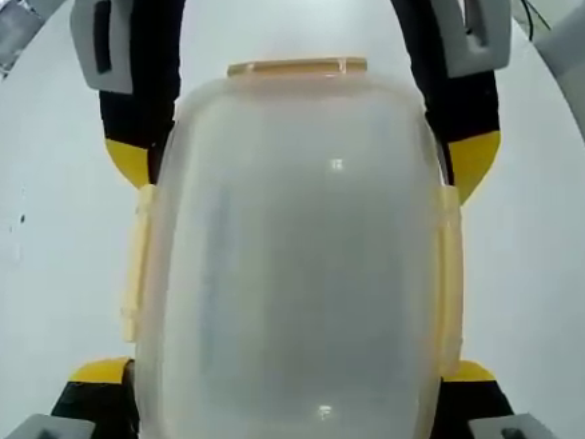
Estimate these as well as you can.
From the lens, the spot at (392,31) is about 203 mm away.
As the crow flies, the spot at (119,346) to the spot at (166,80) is 173 mm.
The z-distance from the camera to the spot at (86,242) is 186 mm.
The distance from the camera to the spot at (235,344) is 130 mm.
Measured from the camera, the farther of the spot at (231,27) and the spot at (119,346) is the spot at (231,27).
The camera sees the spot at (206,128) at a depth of 156 mm.
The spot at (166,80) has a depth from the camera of 81 mm.
